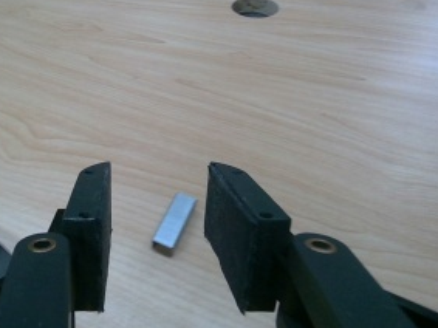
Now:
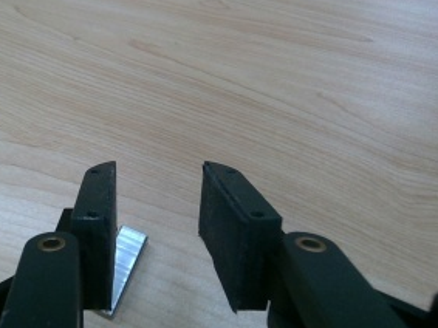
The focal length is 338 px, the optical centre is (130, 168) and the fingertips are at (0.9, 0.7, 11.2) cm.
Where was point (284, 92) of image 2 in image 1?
[295, 112]
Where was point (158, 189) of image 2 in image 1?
[201, 175]
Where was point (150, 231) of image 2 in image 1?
[197, 198]
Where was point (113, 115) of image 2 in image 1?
[166, 126]
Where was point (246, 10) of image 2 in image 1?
[265, 59]
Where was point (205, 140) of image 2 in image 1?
[236, 143]
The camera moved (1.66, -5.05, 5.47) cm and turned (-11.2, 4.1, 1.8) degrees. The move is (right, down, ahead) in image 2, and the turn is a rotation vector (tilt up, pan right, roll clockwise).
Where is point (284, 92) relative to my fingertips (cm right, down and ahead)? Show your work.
In image 1: (295, 112)
Lens distortion: small
Without the rotation = (295, 112) rotated by (11.2, -4.1, -1.8) degrees = (271, 39)
Disparity in y = 39 − 92 = -53 px
Pixels from centre = 39 − 168 = -129 px
Depth = (focal length × move down − pixels from centre × move ahead) ÷ disparity = (338 × (-5.05) − (-129) × 5.47) ÷ (-53) = (-1706.9 − (-705.63)) ÷ (-53) = -1001.27 ÷ (-53) = 18.9 cm
Right of the camera = (x − centre x) × depth ÷ focal length = (284 − 130) × 18.9 ÷ 338 = 8.6 cm
Down from the camera = (y − centre y) × depth ÷ focal length = (92 − 168) × 18.9 ÷ 338 = -4.2 cm
Offset = (right, down, depth) − fingertips = (8.6, -4.2, 18.9) − (0.9, 0.7, 11.2) = (7.7, -4.9, 7.7) cm
Would the fingertips close on that exact spot? no
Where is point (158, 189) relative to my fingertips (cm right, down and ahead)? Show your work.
In image 1: (201, 175)
Lens distortion: small
Without the rotation = (201, 175) rotated by (11.2, -4.1, -1.8) degrees = (176, 107)
Disparity in y = 107 − 189 = -82 px
Pixels from centre = 107 − 168 = -61 px
Depth = (focal length × move down − pixels from centre × move ahead) ÷ disparity = (338 × (-5.05) − (-61) × 5.47) ÷ (-82) = (-1706.9 − (-333.67)) ÷ (-82) = -1373.23 ÷ (-82) = 16.7 cm
Right of the camera = (x − centre x) × depth ÷ focal length = (158 − 130) × 16.7 ÷ 338 = 1.4 cm
Down from the camera = (y − centre y) × depth ÷ focal length = (189 − 168) × 16.7 ÷ 338 = 1.0 cm
Offset = (right, down, depth) − fingertips = (1.4, 1.0, 16.7) − (0.9, 0.7, 11.2) = (0.5, 0.3, 5.5) cm
Would the fingertips close on that exact spot? no
